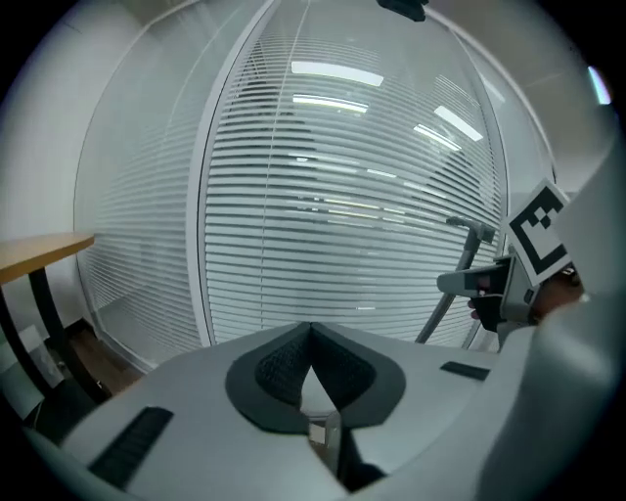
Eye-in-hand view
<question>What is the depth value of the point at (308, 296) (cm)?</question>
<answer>33.5 centimeters</answer>
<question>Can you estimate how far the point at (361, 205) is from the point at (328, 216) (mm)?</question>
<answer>77 millimeters</answer>
